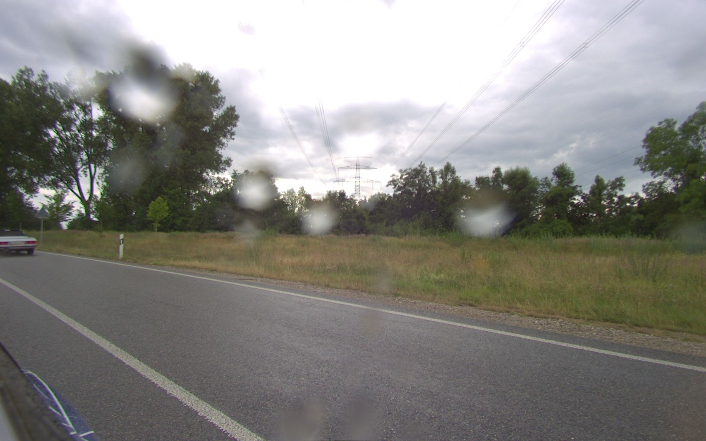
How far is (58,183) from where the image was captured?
69.9m

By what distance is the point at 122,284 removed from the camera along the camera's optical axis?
30.8ft

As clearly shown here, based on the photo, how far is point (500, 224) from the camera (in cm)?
4572

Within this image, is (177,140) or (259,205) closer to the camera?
(259,205)

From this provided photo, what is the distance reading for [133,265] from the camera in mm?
13640

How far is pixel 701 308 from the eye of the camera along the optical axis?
6833 mm

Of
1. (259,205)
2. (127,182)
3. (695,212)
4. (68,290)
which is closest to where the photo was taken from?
(68,290)

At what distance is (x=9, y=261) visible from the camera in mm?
16786

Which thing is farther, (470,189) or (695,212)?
(470,189)

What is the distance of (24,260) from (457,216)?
4017 cm

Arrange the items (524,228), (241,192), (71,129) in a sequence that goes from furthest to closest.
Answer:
(71,129) → (241,192) → (524,228)

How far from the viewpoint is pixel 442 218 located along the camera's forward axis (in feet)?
150

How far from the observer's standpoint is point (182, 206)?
2389 inches

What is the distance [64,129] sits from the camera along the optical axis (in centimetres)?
6667

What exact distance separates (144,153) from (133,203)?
837cm

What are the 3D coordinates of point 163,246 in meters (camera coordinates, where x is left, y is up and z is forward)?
(15.80, -2.23, 31.44)

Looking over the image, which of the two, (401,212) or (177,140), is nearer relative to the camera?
(401,212)

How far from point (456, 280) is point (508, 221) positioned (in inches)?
1505

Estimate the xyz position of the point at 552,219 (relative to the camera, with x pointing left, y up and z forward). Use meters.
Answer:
(-21.82, -0.01, 39.02)

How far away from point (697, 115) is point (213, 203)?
58.9 meters

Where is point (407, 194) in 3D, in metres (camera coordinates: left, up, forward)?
(-7.63, 3.05, 46.55)

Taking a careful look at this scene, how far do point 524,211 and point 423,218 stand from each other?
1124 cm

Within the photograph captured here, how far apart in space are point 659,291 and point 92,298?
1232 cm
